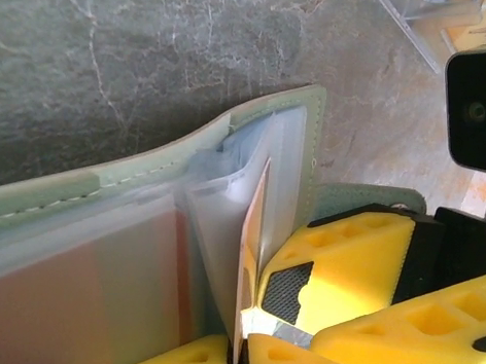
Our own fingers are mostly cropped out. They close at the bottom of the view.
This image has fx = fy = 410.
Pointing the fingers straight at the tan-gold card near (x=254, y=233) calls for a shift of 0.2 inches to the right and 0.5 inches up.
